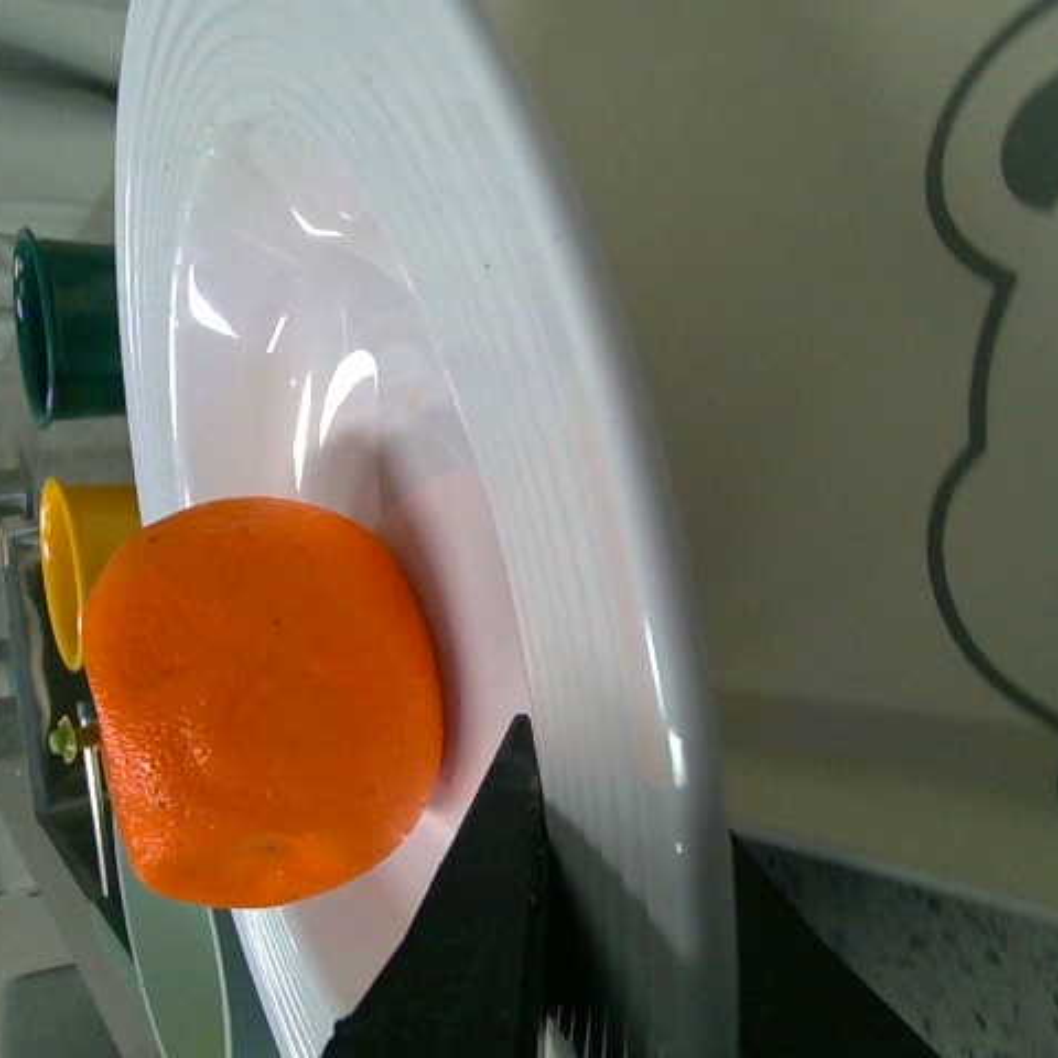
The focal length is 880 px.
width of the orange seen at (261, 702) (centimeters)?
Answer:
To grasp the orange seen at (261, 702), the gripper must open about 5.4cm.
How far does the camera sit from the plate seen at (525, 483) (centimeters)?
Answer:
In camera coordinates, the plate seen at (525, 483) has a depth of 6.9cm.
